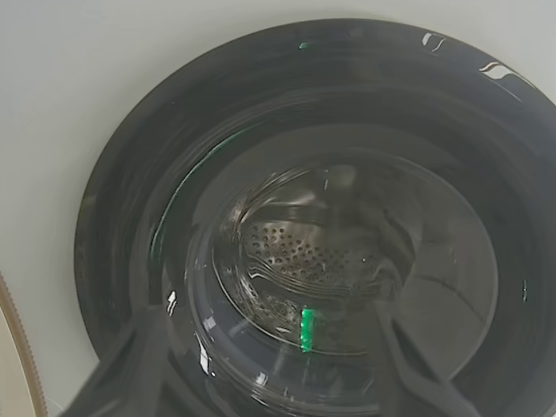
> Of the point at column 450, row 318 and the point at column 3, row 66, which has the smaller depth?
point at column 3, row 66
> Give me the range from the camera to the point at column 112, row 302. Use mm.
456
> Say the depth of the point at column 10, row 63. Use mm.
413
